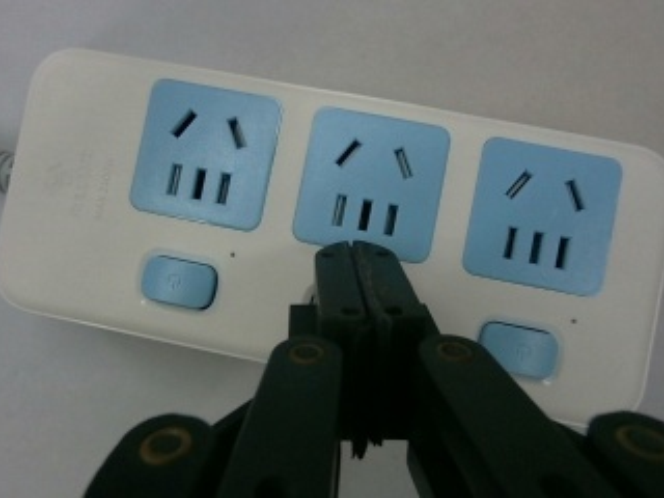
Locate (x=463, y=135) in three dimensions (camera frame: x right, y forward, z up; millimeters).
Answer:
(33, 113, 28)

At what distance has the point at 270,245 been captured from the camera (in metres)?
0.11

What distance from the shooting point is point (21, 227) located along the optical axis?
0.12 meters

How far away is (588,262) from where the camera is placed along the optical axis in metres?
0.11

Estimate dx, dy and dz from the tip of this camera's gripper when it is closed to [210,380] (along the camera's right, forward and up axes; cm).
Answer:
(-4.4, 2.6, -3.4)

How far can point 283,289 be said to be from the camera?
0.371 ft

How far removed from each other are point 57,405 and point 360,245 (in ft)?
0.37

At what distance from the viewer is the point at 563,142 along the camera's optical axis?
113mm

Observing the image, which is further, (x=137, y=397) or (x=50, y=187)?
(x=137, y=397)

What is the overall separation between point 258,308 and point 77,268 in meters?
0.05

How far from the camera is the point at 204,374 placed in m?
0.14

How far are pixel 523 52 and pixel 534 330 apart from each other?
8.8 centimetres

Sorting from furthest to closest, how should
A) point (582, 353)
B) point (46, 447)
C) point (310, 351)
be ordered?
1. point (46, 447)
2. point (582, 353)
3. point (310, 351)

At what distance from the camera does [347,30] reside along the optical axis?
143 mm

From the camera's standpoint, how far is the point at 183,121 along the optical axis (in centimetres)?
11.5

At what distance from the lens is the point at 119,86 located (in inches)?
4.56

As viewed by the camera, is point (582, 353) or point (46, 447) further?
point (46, 447)

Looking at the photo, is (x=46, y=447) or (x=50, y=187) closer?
(x=50, y=187)

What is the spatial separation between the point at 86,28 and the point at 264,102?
79 mm

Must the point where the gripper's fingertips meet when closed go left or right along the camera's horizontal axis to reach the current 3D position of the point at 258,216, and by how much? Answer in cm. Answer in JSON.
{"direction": "left", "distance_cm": 2.4}

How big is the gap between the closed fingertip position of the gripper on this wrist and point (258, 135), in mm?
44

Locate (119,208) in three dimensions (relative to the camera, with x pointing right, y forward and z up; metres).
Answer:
(-0.055, 0.115, 0.011)

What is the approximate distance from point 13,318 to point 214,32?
114 mm

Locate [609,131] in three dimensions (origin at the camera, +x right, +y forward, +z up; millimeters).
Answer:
(85, 141, 36)

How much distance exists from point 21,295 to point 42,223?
20 millimetres

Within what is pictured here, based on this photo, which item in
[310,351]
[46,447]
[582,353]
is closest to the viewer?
[310,351]

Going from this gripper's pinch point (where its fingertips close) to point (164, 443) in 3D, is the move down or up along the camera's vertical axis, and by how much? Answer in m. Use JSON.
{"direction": "down", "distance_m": 0.017}
